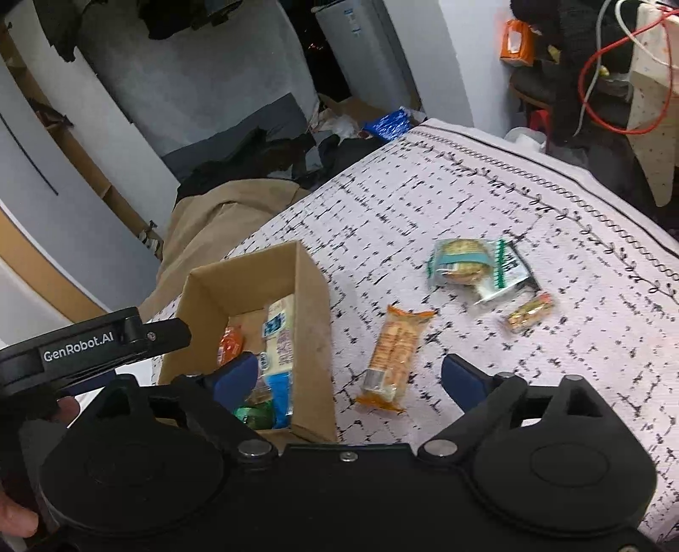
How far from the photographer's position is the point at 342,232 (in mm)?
451

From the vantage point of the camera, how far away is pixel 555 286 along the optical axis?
0.893 ft

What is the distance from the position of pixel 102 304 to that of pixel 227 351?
852 mm

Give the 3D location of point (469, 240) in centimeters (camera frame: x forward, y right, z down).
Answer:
(30.3, 12.3, -3.8)

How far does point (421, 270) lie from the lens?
35.2cm

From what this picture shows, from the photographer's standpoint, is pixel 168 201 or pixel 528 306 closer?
pixel 528 306

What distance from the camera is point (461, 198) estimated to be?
39.7 cm

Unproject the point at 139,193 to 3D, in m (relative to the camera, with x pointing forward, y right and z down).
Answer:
(1.512, -1.223, -0.495)

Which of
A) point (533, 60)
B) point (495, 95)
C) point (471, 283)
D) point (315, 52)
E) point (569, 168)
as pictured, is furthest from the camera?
point (315, 52)

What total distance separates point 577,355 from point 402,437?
0.578ft

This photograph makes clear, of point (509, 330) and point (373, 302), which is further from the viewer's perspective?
point (373, 302)

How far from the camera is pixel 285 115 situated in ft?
5.66

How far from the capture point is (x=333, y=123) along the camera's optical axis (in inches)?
67.97

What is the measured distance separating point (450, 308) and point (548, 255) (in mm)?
128

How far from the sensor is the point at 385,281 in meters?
0.36

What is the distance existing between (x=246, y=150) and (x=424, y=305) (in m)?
1.57

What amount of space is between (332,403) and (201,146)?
71.47 inches

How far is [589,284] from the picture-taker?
25.5 cm

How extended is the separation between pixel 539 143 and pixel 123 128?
1.87 meters

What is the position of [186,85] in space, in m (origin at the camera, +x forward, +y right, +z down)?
(1.387, -0.927, -1.098)

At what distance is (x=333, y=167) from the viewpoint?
1410 millimetres

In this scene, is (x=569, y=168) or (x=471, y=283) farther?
(x=569, y=168)

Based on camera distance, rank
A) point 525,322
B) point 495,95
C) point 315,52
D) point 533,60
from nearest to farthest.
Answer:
1. point 525,322
2. point 533,60
3. point 495,95
4. point 315,52
